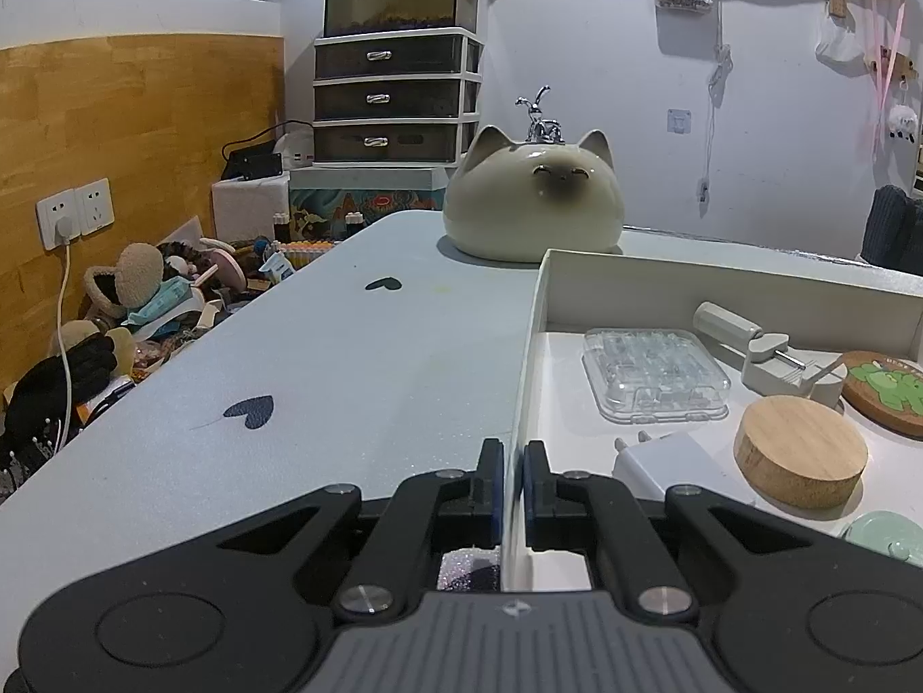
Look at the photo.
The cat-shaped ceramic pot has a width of 11.0 cm.
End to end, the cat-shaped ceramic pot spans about 16.6 cm.
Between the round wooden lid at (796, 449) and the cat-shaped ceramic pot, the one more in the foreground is the round wooden lid.
